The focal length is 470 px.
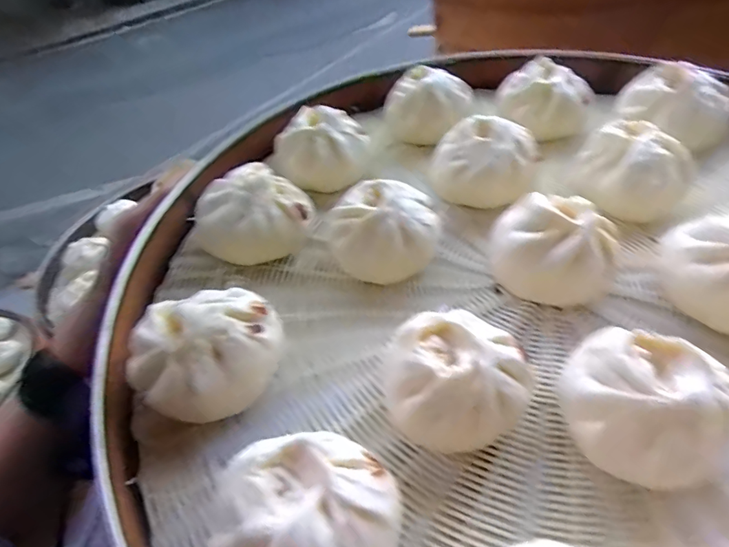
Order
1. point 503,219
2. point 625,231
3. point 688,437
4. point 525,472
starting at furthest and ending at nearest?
point 625,231 → point 503,219 → point 525,472 → point 688,437

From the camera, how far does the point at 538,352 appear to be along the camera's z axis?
24.6 cm

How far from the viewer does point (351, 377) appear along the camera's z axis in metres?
0.248

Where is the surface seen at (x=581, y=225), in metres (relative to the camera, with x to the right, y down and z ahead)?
(0.113, -0.025, 0.245)

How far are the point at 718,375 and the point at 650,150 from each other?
157 millimetres

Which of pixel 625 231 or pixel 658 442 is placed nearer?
pixel 658 442

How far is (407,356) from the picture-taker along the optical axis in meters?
0.205

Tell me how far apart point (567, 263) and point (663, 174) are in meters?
0.100

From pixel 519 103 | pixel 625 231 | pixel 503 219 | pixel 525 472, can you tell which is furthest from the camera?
pixel 519 103

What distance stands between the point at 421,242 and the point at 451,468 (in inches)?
4.94

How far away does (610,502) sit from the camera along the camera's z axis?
7.76 inches

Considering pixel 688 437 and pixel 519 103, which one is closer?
pixel 688 437

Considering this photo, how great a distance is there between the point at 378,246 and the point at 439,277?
47 millimetres

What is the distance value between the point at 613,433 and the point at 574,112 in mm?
262

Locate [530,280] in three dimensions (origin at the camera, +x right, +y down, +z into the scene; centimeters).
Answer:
(9.0, 0.4, 25.4)

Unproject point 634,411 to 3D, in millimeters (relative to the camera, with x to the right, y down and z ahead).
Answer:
(105, 54, 182)

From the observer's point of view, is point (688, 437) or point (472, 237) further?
point (472, 237)

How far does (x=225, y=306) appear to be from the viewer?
0.230 m

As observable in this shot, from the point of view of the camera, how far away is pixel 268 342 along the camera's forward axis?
0.229 m

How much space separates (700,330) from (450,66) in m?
0.290

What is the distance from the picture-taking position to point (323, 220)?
0.282 metres

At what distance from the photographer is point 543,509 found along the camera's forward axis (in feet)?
0.651

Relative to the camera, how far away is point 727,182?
0.335 m
